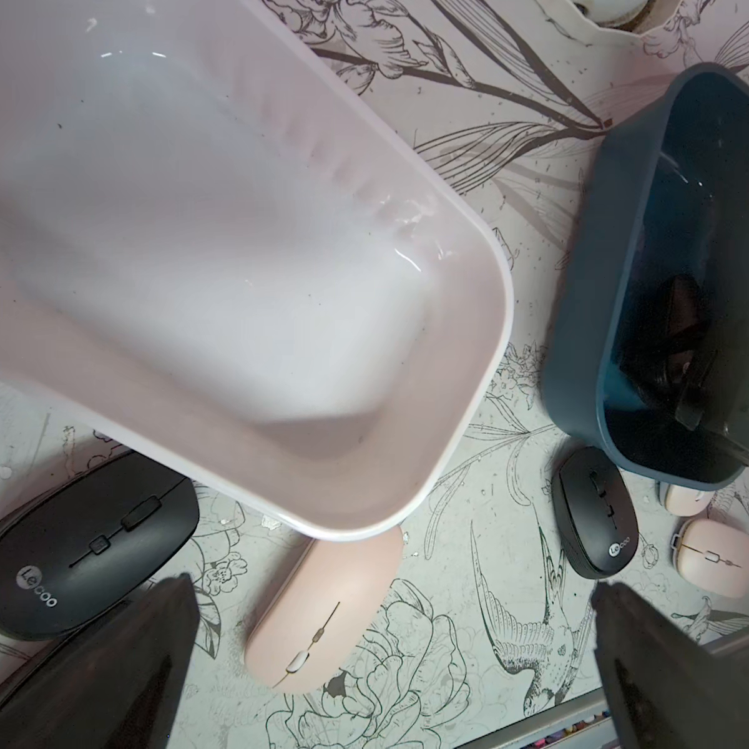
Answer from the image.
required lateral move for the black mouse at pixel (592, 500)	Right
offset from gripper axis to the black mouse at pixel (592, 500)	5.7 inches right, then 5.4 inches down
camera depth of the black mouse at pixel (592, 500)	12.3 inches
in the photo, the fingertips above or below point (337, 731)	Above
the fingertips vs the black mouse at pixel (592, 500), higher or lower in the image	Lower
